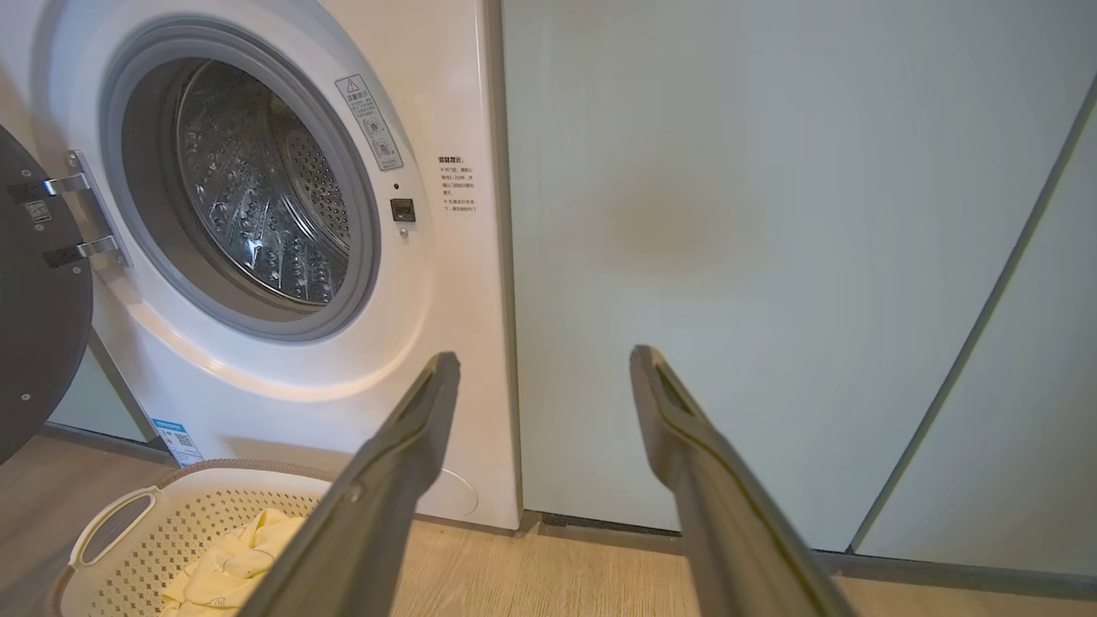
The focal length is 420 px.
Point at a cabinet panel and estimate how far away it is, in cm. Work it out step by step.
Location: (728, 258)
Opposite edges: (515, 275), (998, 275)
Size in pixels = 998 − 515 = 483 px
Physical size ≈ 40.6 cm
Depth = focal length × physical size / size in pixels = 420 × 40.6 / 483 = 35.3 cm
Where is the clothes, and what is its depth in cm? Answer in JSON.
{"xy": [231, 557], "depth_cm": 46.2}
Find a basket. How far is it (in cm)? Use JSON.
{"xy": [128, 515], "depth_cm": 47.7}
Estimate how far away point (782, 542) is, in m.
0.06
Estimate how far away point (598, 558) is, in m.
0.58
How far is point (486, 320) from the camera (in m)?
0.42
